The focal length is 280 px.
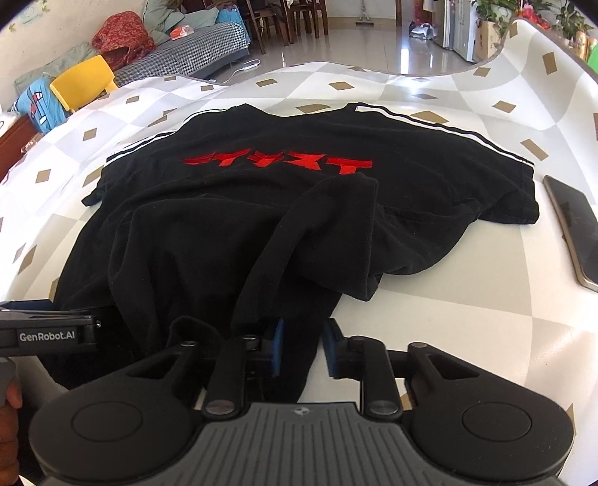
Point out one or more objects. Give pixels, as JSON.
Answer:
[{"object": "yellow chair", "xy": [84, 80]}, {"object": "dark phone", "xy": [574, 232]}]

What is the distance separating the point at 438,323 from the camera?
16.2cm

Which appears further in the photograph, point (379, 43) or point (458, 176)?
point (379, 43)

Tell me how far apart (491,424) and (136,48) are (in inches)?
65.35

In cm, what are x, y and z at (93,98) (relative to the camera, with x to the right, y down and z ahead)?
(-80.0, -62.6, 71.5)

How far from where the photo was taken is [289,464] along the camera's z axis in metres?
0.040

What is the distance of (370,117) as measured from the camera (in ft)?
1.048

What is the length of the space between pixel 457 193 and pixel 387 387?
8.60 inches

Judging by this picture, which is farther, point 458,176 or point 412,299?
point 458,176

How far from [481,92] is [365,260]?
1.991ft

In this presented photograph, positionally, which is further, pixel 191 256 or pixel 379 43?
pixel 379 43

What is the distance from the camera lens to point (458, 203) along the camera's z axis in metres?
0.210

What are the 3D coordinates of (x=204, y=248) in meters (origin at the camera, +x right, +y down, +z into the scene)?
(-0.065, -0.008, 0.180)

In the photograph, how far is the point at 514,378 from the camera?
0.423ft

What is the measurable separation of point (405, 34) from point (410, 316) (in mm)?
3816

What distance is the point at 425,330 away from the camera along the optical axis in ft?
0.529

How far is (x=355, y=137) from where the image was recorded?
29.4cm

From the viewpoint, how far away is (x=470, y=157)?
0.832 feet
